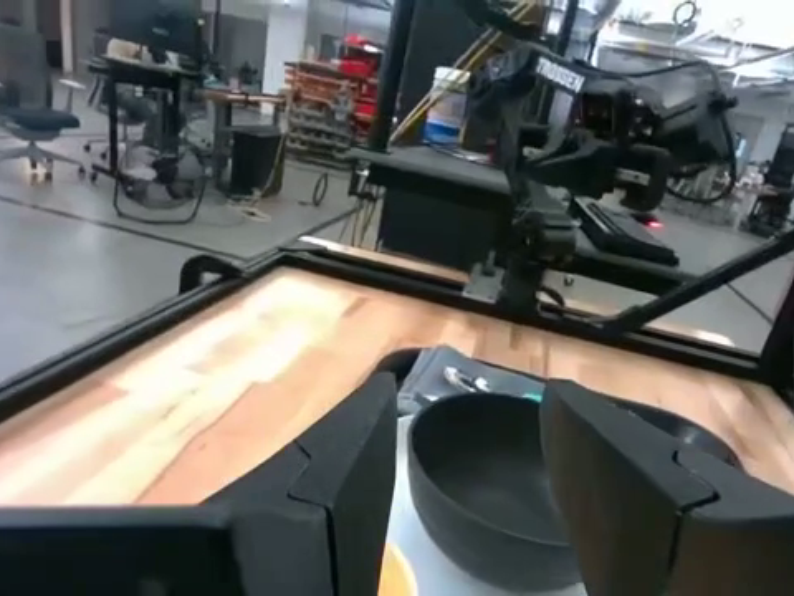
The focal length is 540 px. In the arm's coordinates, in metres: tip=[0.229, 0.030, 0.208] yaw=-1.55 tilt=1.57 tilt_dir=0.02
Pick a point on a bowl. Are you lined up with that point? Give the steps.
Bowl: pixel (500, 480)
Going straight down, the gripper lands: below the picture
Error right in the picture: about 0.087 m
Error up in the picture: about 0.238 m
Picture right, in the arm's axes = (cos(yaw), sin(yaw)) = (cos(-1.55), sin(-1.55)) = (0.021, -1.000)
Picture up, in the arm's axes = (-sin(yaw), cos(yaw)) = (1.000, 0.021)
Move = error right * picture right + error up * picture up = 0.087 * (0.021, -1.000) + 0.238 * (1.000, 0.021) = (0.240, -0.082) m
Target = tip + move = (0.229, 0.030) + (0.240, -0.082) = (0.469, -0.052) m
Length of the move = sqrt(0.240^2 + (-0.082)^2) = 0.254 m
Lined up (within 0.02 m)? 0.254 >= 0.02, so no
